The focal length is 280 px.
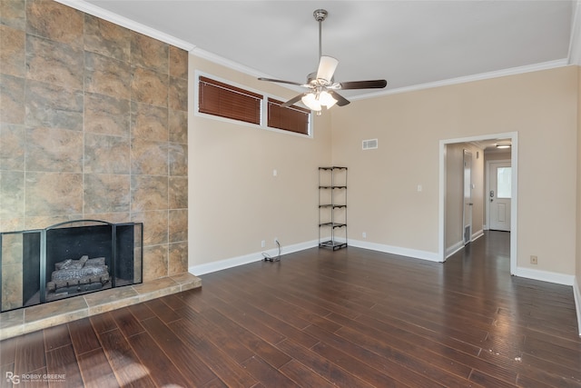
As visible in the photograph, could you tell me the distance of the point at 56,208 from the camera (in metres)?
2.88

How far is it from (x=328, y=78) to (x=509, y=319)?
9.88 feet

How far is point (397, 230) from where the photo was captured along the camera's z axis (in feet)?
17.6

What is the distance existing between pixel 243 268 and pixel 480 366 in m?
3.18

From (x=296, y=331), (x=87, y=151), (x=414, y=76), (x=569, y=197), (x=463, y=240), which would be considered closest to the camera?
(x=296, y=331)

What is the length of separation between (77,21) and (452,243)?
6672mm

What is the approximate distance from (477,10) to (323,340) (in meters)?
3.58

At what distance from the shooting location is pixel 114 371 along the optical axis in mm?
1973

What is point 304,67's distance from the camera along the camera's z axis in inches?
173

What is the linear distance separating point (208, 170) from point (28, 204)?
201cm

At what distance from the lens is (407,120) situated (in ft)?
17.0

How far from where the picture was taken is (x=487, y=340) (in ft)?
7.80

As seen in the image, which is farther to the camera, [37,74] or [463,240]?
[463,240]

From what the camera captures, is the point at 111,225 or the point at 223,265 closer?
the point at 111,225

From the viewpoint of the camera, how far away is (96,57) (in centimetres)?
312

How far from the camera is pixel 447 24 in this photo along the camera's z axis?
3.11 meters

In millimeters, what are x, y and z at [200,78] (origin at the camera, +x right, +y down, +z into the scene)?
(-1323, -1689, 4031)

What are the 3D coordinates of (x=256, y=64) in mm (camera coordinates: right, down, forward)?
(-536, -2046, 4336)

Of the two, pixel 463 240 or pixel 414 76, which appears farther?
pixel 463 240

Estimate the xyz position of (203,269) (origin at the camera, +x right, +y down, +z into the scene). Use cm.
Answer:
(-129, 112, 409)

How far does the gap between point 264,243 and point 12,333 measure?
3.25 m

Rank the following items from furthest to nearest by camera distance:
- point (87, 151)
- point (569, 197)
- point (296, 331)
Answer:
point (569, 197) > point (87, 151) > point (296, 331)

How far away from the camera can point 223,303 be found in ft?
10.3
